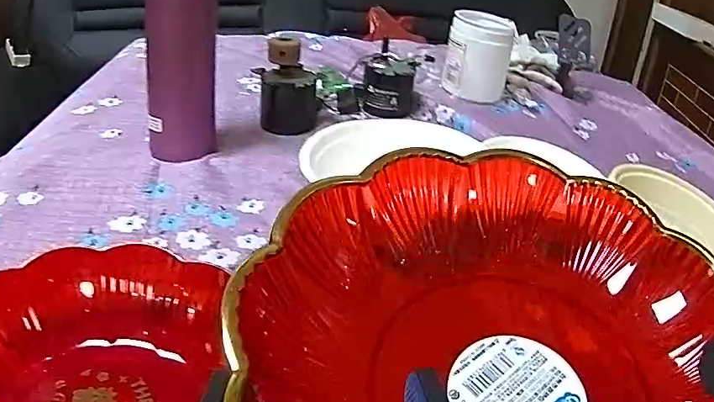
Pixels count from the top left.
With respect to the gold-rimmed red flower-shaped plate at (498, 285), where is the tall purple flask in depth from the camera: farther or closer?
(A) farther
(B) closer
A
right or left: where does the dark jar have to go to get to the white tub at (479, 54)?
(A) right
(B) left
A
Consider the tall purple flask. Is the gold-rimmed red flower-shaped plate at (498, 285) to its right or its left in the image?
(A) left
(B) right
B
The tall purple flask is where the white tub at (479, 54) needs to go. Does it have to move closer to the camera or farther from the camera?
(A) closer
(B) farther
A
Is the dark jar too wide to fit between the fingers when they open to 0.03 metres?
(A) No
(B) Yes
B
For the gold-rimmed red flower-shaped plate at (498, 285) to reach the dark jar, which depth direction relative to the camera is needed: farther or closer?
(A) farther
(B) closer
A
